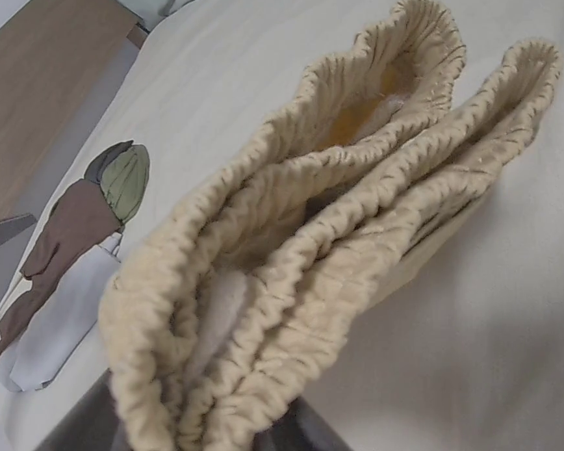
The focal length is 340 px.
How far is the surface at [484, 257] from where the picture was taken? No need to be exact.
Roughly 0.21m
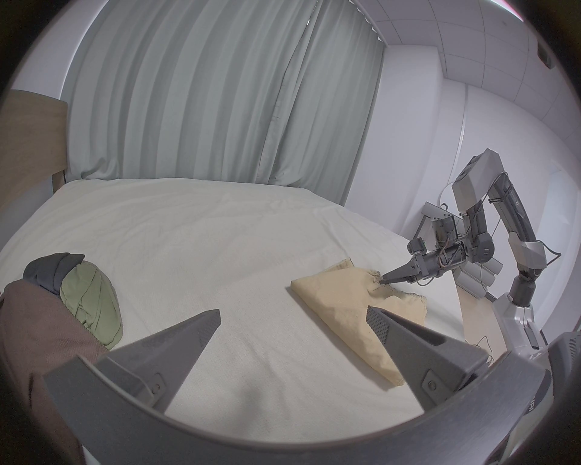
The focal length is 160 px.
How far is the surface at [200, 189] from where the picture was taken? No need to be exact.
Roughly 0.74m
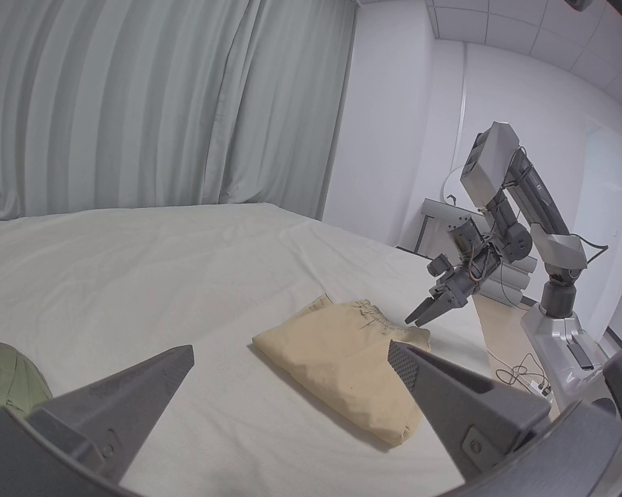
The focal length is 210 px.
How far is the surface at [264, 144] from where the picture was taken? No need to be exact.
Roughly 1.39m
